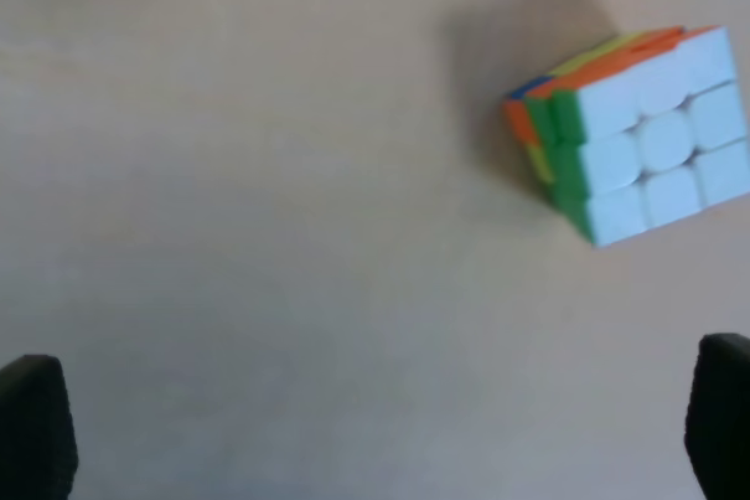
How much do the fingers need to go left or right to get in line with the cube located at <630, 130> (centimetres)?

That's 8.5 centimetres right.

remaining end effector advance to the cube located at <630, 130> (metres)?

Roughly 0.135 metres ahead of the tips.

